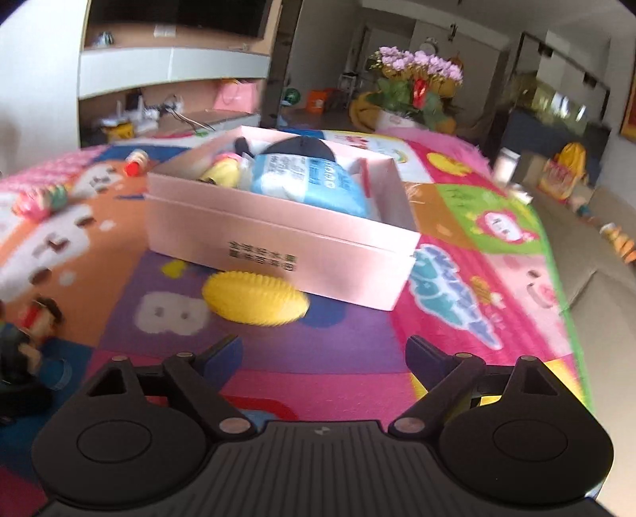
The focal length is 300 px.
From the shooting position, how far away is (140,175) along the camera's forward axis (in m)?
0.325

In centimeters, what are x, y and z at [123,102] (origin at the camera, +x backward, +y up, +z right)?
(-120.4, 93.8, -113.0)

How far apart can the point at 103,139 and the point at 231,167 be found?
1325 millimetres

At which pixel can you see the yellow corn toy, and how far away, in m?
(254, 298), 0.175 m

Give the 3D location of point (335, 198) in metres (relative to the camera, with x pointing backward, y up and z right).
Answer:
(-0.224, 0.053, 0.010)

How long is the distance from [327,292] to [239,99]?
229.3 cm

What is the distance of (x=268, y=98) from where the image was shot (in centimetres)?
229.1

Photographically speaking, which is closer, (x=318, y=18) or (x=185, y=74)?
(x=185, y=74)

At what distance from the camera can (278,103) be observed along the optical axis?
248.0 centimetres

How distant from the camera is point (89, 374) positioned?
0.123 m

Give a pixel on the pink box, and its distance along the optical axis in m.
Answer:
(278, 243), 0.195 m

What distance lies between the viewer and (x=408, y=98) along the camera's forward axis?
109.7 centimetres

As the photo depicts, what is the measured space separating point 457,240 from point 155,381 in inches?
15.52

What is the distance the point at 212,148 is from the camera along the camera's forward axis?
271 mm

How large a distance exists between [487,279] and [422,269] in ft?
0.368

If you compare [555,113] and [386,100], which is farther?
[555,113]

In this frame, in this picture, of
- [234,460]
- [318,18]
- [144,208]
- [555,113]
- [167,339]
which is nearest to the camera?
[234,460]

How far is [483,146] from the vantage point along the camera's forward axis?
2.188 metres

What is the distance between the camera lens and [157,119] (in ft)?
4.836
